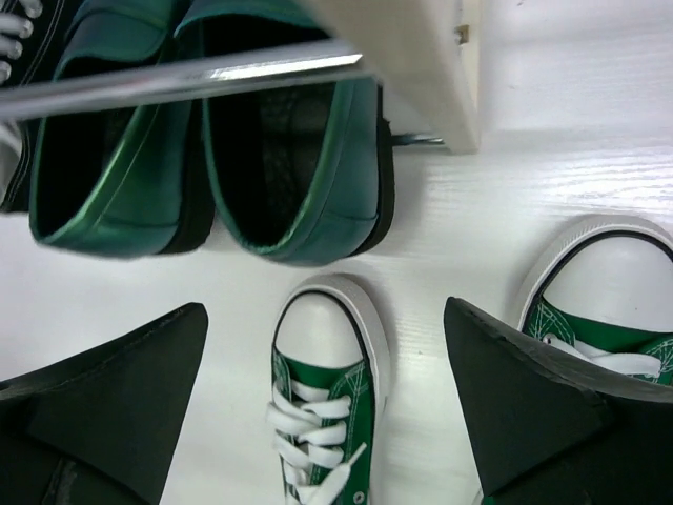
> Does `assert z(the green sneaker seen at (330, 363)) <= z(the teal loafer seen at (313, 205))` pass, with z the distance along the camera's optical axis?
no
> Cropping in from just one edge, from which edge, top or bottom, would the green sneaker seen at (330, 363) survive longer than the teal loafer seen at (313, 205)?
top
